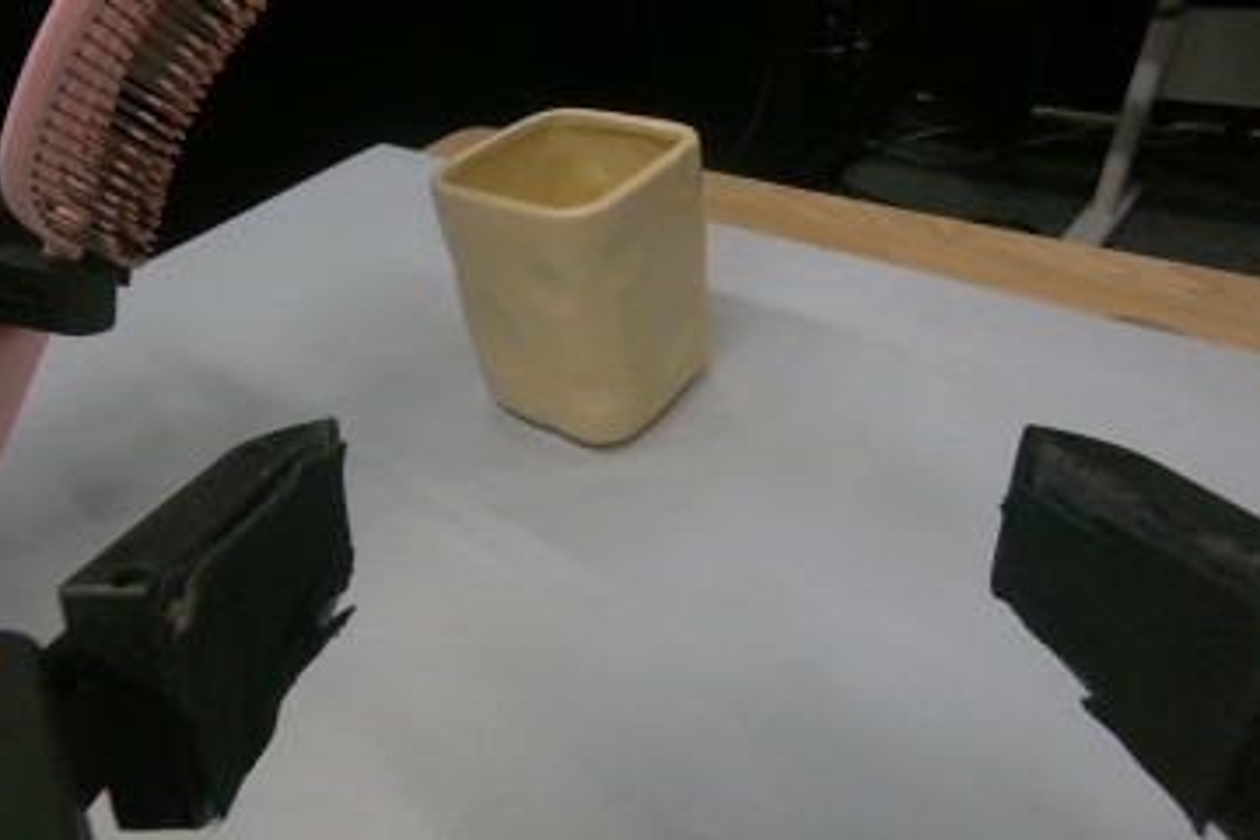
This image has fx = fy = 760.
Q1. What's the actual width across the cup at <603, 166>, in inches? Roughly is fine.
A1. 4 in

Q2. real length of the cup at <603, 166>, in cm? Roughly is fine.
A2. 14 cm

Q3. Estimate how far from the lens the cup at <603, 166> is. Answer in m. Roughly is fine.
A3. 0.32 m

